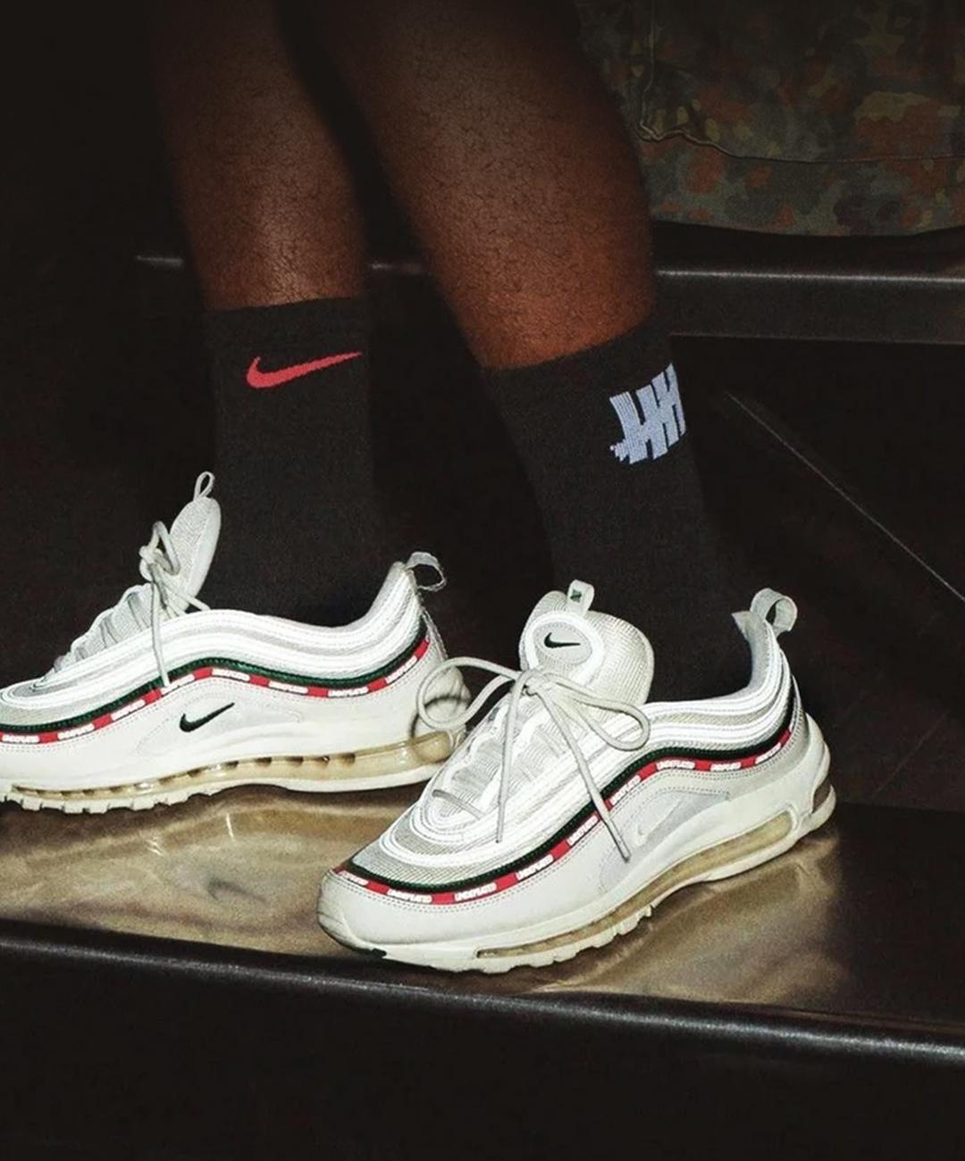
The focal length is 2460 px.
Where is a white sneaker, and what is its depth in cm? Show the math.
Position in the image: (586, 801)
Edge pixels: (332, 933), (795, 689)
Span in pixels = √((795 - 332)² + (933 - 689)²) = 523 px
Real span ≈ 25.8 cm
Distance from the camera = focal length × real span / span in pixels = 2460 × 25.8 / 523 = 121.4 cm
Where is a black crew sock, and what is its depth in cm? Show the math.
Position in the image: (626, 502)
Edge pixels: (566, 359), (709, 693)
Span in pixels = √((709 - 566)² + (693 - 359)²) = 363 px
Real span ≈ 18.1 cm
Distance from the camera = focal length × real span / span in pixels = 2460 × 18.1 / 363 = 122.7 cm
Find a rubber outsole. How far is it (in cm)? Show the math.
Position in the image: (632, 906)
Edge pixels: (353, 948), (834, 806)
Span in pixels = √((834 - 353)² + (948 - 806)²) = 502 px
Real span ≈ 25.3 cm
Distance from the camera = focal length × real span / span in pixels = 2460 × 25.3 / 502 = 124.0 cm
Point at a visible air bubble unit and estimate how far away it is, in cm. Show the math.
Position in the image: (255, 774)
Edge pixels: (11, 799), (449, 750)
Span in pixels = √((449 - 11)² + (799 - 750)²) = 441 px
Real span ≈ 24.4 cm
Distance from the camera = focal length × real span / span in pixels = 2460 × 24.4 / 441 = 136.1 cm
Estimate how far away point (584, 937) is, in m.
1.22
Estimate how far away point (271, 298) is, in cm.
132.2
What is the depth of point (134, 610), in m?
1.34
